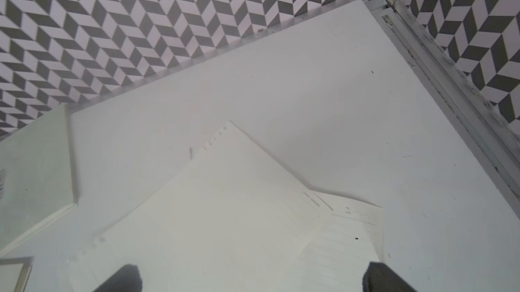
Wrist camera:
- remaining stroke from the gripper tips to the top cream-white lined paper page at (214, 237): 12.3 cm
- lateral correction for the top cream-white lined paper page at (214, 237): left
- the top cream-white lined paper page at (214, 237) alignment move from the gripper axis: left: 2.0 cm; down: 12.3 cm
